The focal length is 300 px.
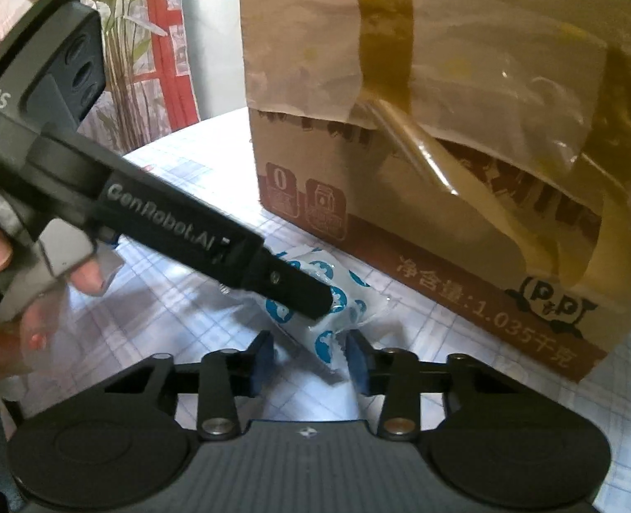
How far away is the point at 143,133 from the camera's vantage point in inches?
23.83

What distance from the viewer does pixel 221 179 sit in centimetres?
32.1

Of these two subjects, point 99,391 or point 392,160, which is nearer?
point 99,391

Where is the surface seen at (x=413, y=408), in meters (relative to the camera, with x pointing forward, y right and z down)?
(0.062, 0.023, 0.035)

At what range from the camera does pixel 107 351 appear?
0.517ft

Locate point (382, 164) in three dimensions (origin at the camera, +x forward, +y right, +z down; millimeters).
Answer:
(156, 36, -49)

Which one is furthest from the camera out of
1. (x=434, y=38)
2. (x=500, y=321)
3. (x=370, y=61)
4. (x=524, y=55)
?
(x=500, y=321)

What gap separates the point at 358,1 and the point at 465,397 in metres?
0.161

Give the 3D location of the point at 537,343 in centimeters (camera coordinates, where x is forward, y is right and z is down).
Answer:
(13.6, 12.5, 4.8)

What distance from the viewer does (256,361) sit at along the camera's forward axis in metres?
0.093

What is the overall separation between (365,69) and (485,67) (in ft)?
0.195

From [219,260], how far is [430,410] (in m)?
0.110

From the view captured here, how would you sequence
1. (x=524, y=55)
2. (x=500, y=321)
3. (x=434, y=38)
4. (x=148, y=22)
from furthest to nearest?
1. (x=148, y=22)
2. (x=500, y=321)
3. (x=434, y=38)
4. (x=524, y=55)

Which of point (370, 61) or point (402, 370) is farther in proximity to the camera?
point (370, 61)

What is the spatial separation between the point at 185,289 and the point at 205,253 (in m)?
0.127

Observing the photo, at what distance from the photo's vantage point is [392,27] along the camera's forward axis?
107 millimetres

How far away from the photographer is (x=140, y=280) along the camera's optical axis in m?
0.205

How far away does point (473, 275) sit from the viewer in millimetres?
150

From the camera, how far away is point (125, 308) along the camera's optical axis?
7.27 inches

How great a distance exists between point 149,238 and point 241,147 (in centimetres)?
35.3

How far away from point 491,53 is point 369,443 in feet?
0.440

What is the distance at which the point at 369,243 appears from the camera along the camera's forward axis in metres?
0.195

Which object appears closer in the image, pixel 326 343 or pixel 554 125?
pixel 554 125
